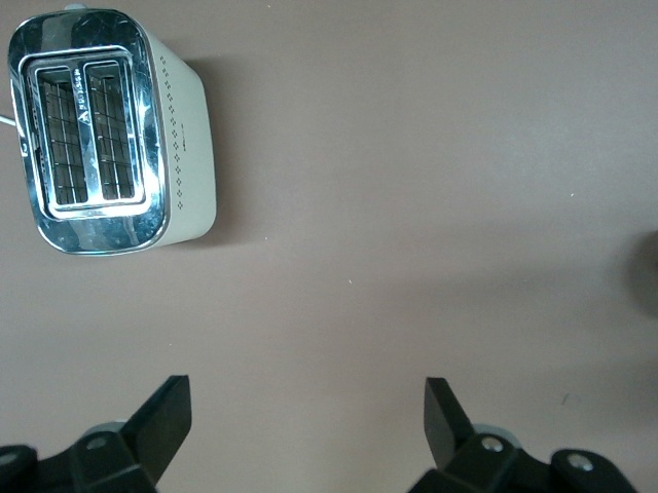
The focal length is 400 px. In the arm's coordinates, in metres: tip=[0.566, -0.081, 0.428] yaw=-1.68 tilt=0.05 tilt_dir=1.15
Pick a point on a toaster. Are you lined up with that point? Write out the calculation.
Toaster: pixel (110, 108)
Spot straight below the gripper: (340, 271)
Error right in the picture ≈ -0.243 m
Error up in the picture ≈ 0.206 m
Picture right, in the arm's axes = (cos(yaw), sin(yaw)) = (cos(-1.68), sin(-1.68)) = (-0.109, -0.994)
Picture up, in the arm's axes = (-sin(yaw), cos(yaw)) = (0.994, -0.109)
Move = error right * picture right + error up * picture up = -0.243 * (-0.109, -0.994) + 0.206 * (0.994, -0.109) = (0.231, 0.219) m
New position = tip + move = (0.566, -0.081) + (0.231, 0.219) = (0.797, 0.138) m
Length of the move = sqrt(0.231^2 + 0.219^2) = 0.318 m
Lined up (within 0.02 m)? 0.318 >= 0.02, so no
